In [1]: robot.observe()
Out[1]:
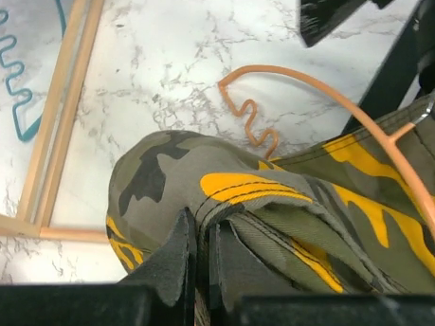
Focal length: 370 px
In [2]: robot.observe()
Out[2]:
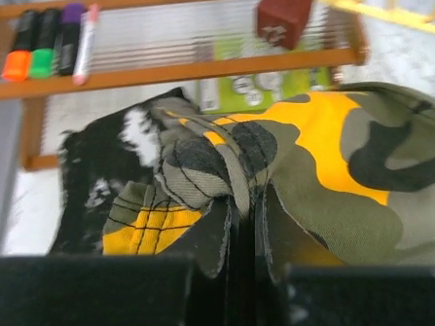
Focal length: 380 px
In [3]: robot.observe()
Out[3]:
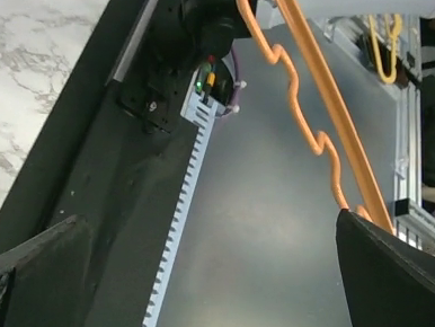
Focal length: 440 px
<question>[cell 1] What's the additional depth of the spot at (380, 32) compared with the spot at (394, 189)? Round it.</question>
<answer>14 cm</answer>
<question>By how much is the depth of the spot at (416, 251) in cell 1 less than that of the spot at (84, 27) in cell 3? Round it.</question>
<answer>19 cm</answer>
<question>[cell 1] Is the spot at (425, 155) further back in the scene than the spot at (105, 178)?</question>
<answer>no</answer>
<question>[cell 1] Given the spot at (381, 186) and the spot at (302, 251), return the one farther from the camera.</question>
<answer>the spot at (381, 186)</answer>
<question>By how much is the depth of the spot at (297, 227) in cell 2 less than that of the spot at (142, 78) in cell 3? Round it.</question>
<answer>38 cm</answer>
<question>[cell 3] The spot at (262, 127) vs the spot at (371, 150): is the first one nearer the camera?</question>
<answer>yes</answer>
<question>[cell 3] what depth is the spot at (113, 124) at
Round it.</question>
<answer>44 cm</answer>
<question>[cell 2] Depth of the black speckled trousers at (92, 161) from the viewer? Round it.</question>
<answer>45 cm</answer>
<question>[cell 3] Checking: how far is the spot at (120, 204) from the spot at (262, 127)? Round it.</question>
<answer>24 cm</answer>
